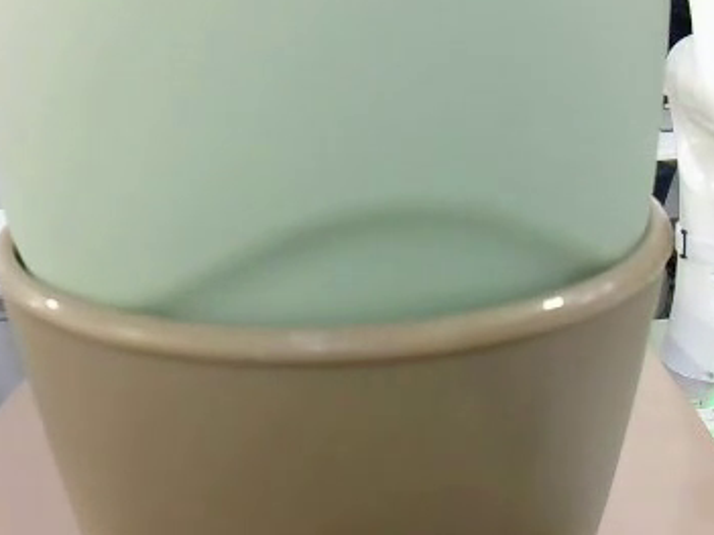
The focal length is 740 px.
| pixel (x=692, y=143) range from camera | 77.7 centimetres |
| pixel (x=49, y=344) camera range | 6.6 centimetres |
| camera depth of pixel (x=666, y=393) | 55.0 centimetres |
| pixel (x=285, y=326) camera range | 6.3 centimetres |
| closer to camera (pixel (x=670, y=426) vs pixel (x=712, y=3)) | Pixel (x=670, y=426) |
